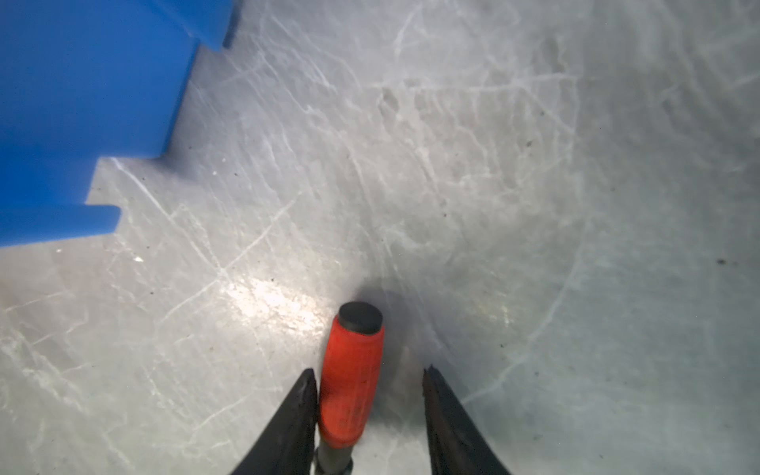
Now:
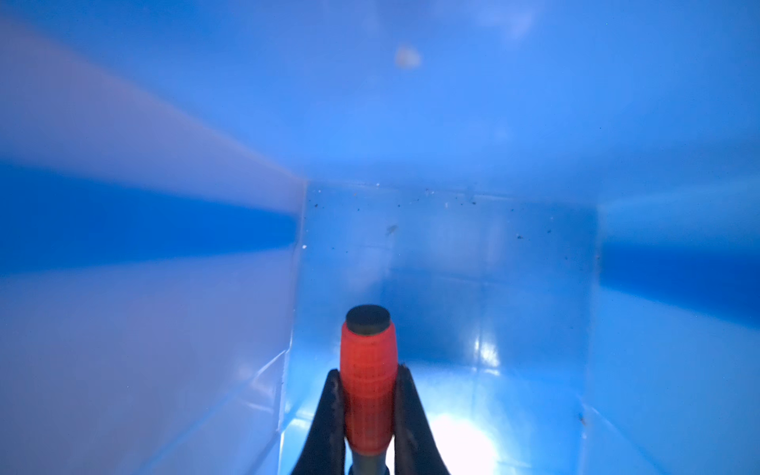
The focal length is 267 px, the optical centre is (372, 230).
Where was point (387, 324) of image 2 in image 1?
moved
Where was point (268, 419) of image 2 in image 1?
out of view
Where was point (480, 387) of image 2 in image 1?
out of view
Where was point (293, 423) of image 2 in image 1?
out of view
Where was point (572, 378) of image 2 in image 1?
out of view
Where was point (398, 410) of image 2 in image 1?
on the gripper
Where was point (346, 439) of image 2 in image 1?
on the gripper
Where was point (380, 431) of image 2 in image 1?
on the gripper
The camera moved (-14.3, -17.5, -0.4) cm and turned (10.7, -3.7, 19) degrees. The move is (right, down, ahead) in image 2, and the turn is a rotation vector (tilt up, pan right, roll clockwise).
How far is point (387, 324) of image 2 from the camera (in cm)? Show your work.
Match in image 1: it moved, so can't triangulate
Depth by eye ≈ 7.8 cm
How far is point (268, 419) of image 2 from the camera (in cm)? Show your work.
Match in image 1: out of view, so can't triangulate
Depth by eye ≈ 11.3 cm
